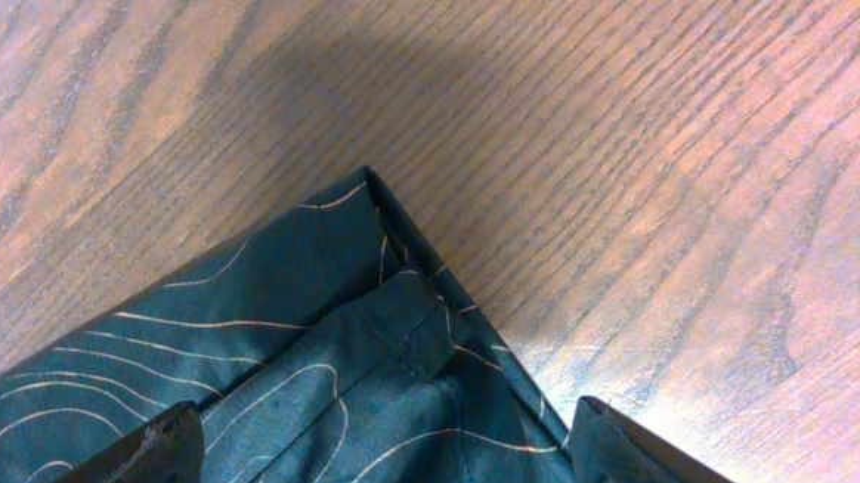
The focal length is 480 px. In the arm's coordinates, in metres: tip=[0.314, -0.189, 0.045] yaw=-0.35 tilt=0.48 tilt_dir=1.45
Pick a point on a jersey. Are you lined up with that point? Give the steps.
Jersey: at (374, 340)
Spot straight below the gripper: (400, 392)
Gap right in the picture ≈ -0.007 m
Gap up in the picture ≈ 0.014 m
Picture right, in the arm's axes = (cos(yaw), sin(yaw)) = (cos(-0.35), sin(-0.35)) = (0.939, -0.343)
Picture up, in the arm's axes = (-sin(yaw), cos(yaw)) = (0.343, 0.939)
Move = gap right × picture right + gap up × picture up = -0.007 × (0.939, -0.343) + 0.014 × (0.343, 0.939) = (-0.002, 0.016) m
New position = tip + move = (0.314, -0.189) + (-0.002, 0.016) = (0.312, -0.173) m
Length of the move = √((-0.002)² + 0.016²) = 0.016 m
Lined up (within 0.02 m)? 0.016 < 0.02, so yes
